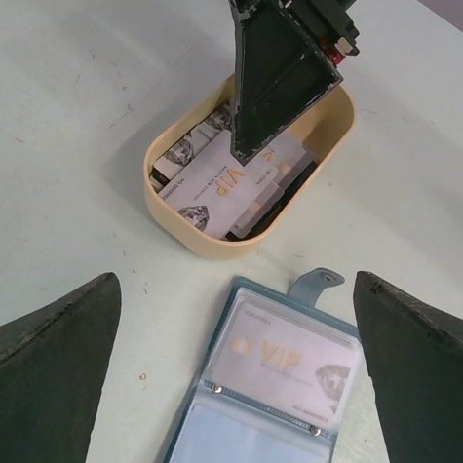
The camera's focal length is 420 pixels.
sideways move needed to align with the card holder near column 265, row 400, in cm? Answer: Close to 1.7 cm to the right.
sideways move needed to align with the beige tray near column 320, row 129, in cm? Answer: Close to 7.1 cm to the right.
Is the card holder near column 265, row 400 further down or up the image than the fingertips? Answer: The card holder near column 265, row 400 is further down in the image.
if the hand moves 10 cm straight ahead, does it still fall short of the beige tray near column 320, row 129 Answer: yes
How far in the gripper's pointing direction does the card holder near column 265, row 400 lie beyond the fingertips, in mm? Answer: 5 mm or so.
